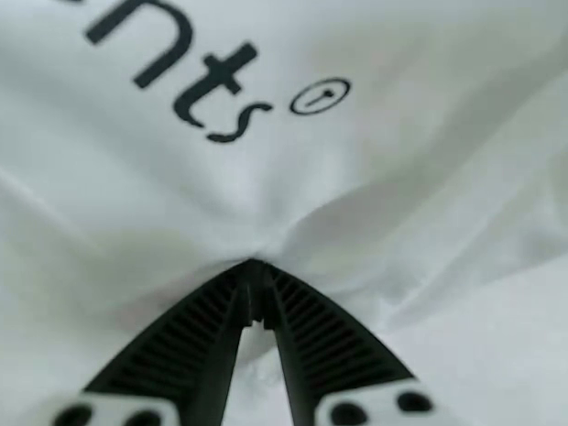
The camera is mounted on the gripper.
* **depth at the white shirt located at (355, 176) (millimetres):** 139
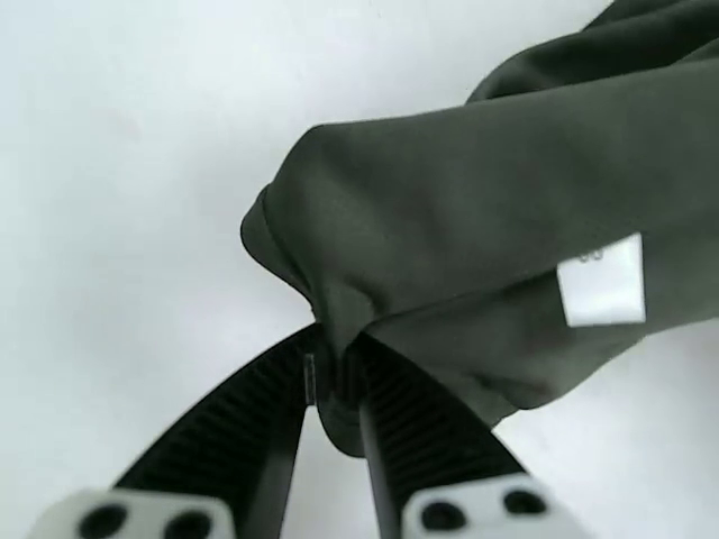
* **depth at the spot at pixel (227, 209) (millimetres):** 296
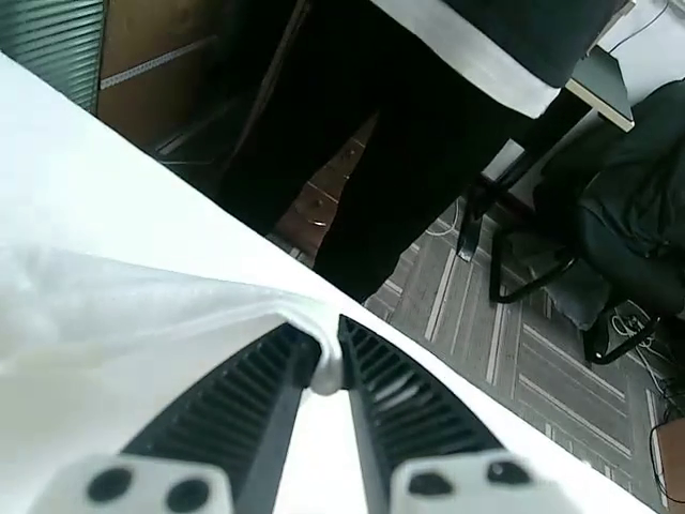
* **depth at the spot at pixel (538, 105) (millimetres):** 668
